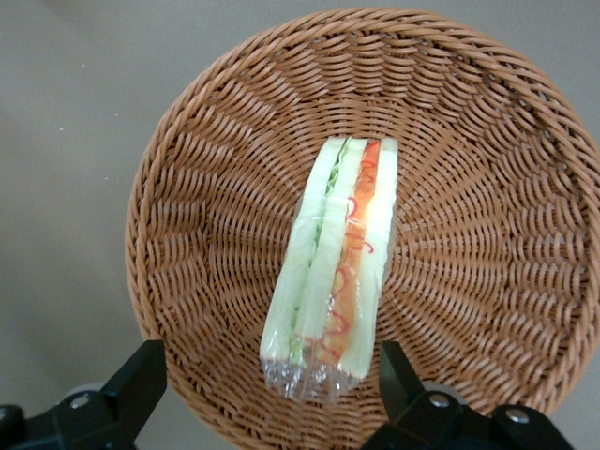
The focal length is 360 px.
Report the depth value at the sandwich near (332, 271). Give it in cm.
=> around 17.0 cm
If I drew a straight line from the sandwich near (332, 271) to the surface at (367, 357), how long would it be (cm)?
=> around 4.1 cm
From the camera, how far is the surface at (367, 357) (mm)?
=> around 155 mm
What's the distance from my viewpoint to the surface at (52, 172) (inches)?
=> around 11.5 in
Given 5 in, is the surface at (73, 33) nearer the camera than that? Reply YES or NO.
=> NO
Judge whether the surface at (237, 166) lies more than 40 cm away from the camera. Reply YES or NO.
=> NO
